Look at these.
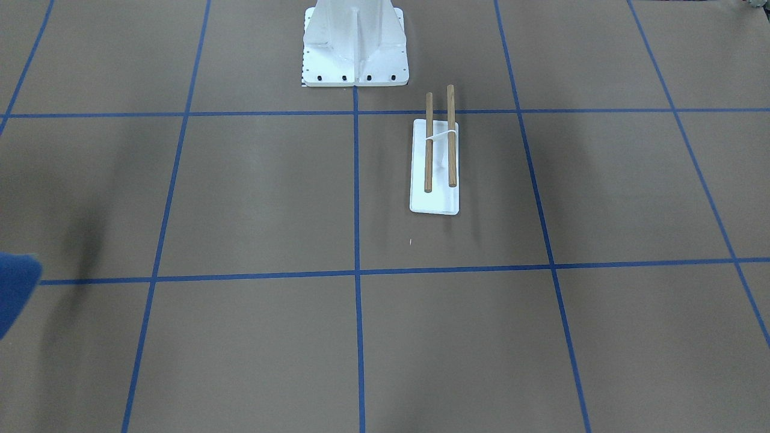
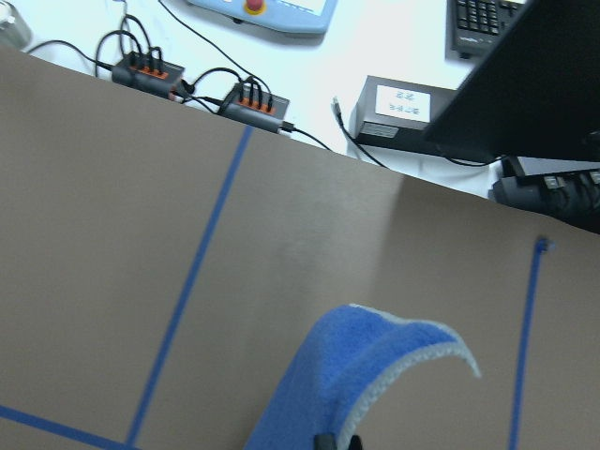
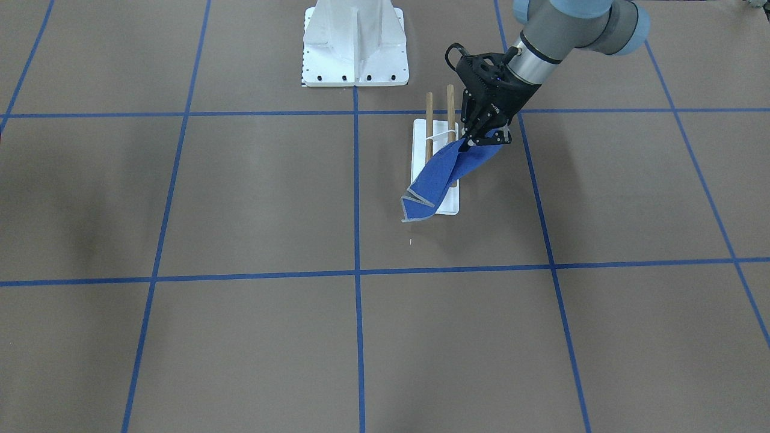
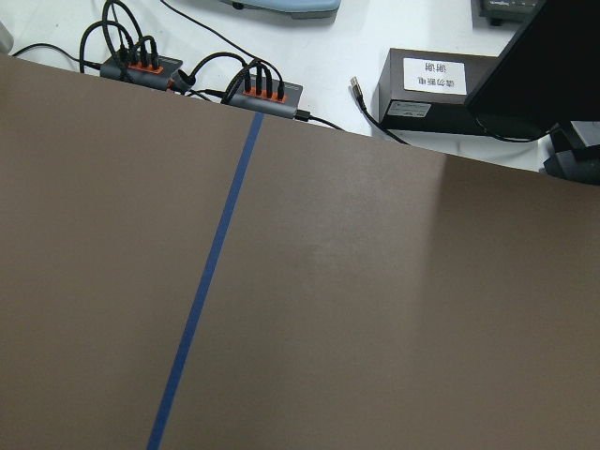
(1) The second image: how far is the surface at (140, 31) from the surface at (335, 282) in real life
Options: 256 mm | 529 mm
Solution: 529 mm
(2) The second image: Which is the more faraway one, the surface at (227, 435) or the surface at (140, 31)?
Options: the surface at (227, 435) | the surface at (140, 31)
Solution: the surface at (140, 31)
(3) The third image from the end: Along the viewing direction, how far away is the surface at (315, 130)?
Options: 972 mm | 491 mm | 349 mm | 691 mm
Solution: 691 mm
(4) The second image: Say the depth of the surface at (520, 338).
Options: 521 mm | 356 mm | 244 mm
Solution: 521 mm
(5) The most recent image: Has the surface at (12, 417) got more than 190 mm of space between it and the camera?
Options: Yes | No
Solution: Yes
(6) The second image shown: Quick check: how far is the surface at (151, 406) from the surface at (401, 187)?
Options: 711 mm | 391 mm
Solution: 391 mm
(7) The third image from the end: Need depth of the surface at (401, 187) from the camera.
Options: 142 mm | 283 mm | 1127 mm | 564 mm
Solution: 564 mm
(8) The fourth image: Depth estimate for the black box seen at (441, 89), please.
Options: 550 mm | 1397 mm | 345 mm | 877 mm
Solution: 550 mm
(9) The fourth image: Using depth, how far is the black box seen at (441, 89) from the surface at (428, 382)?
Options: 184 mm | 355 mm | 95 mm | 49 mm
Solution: 355 mm
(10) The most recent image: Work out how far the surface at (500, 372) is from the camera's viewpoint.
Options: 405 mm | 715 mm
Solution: 405 mm
